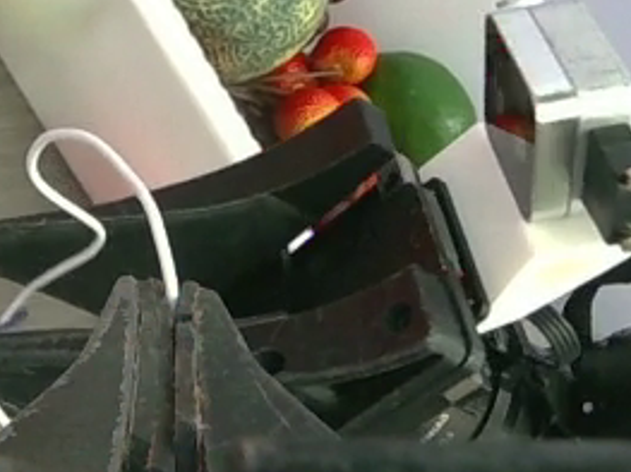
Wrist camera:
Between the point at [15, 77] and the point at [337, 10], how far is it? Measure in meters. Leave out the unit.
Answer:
0.237
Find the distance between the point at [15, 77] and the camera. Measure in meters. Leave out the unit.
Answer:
0.448
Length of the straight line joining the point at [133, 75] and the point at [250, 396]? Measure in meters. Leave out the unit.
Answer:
0.306
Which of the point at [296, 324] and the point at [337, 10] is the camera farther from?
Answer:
point at [337, 10]
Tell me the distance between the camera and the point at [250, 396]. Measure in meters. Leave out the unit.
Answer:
0.096
